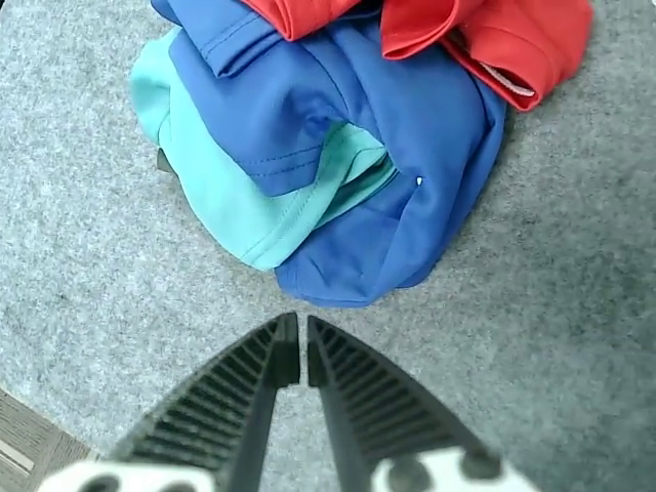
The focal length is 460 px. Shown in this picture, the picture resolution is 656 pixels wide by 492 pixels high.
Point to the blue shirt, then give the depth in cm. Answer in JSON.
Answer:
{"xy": [380, 133], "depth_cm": 19.9}

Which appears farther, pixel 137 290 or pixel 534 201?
pixel 137 290

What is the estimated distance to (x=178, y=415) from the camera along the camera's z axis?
90mm

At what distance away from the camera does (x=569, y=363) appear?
0.249 meters

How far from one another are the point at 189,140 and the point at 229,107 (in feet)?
0.156

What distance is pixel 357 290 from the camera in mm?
245

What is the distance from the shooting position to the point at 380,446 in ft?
0.275

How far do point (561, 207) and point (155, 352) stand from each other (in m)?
0.262

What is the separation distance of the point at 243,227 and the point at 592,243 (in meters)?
0.189

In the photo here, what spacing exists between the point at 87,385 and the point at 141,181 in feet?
0.462

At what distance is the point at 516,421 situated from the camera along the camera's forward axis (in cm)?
25.2

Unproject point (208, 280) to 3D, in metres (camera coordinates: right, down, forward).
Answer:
(-0.076, 0.022, 0.299)

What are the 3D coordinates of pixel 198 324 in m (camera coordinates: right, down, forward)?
(-0.082, 0.050, 0.297)

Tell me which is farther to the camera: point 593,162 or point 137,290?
point 137,290

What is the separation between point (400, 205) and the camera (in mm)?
253

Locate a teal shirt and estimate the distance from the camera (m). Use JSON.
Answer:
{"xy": [231, 195], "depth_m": 0.233}

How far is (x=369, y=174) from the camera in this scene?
252 mm

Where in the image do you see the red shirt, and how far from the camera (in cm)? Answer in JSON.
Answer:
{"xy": [492, 37], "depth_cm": 21.3}

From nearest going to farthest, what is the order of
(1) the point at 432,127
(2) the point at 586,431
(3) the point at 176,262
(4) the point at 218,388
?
(4) the point at 218,388
(1) the point at 432,127
(2) the point at 586,431
(3) the point at 176,262

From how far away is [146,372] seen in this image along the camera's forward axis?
0.301 meters
